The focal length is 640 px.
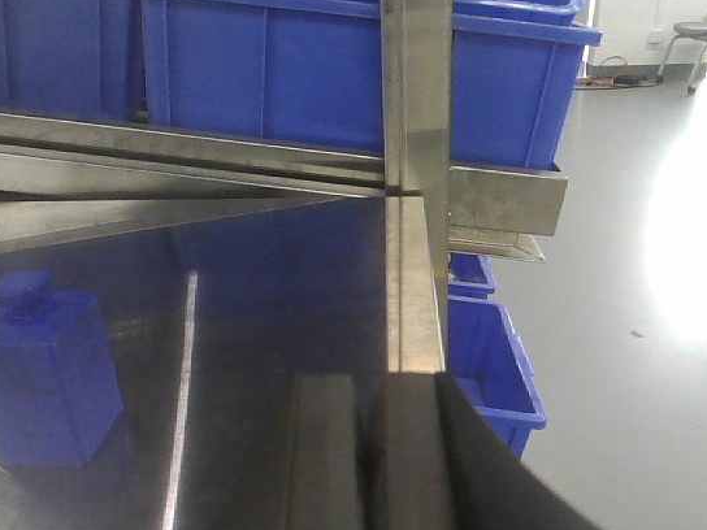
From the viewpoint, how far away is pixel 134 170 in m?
0.642

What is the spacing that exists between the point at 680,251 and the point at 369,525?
7.694ft

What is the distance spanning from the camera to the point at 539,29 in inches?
22.87

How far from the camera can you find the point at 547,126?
62.5cm

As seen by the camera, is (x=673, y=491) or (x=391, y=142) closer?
(x=391, y=142)

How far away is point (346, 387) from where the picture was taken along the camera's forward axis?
106mm

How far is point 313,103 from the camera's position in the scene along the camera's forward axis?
652 mm

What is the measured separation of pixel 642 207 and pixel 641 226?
208 millimetres

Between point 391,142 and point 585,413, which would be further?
point 585,413

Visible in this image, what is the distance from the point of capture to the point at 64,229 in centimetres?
58.1

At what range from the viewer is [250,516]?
0.263ft

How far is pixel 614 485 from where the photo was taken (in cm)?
127.1

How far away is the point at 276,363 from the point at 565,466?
3.721 ft

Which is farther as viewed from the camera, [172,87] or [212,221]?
[172,87]

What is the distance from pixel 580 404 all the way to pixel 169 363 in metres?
1.271

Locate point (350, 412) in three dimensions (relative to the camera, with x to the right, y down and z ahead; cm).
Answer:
(-0.1, 2.3, 10.0)

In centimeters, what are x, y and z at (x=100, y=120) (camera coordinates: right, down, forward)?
(-26.0, -15.0, 66.7)

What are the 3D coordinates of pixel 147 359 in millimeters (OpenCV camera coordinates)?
(-123, 56, 390)

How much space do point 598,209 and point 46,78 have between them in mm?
2227

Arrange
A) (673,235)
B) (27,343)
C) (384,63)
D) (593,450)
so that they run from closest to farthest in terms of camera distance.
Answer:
(27,343) → (384,63) → (593,450) → (673,235)

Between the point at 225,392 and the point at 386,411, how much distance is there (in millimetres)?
273

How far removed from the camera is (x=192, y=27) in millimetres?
625

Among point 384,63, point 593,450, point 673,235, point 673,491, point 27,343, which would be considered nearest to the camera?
point 27,343
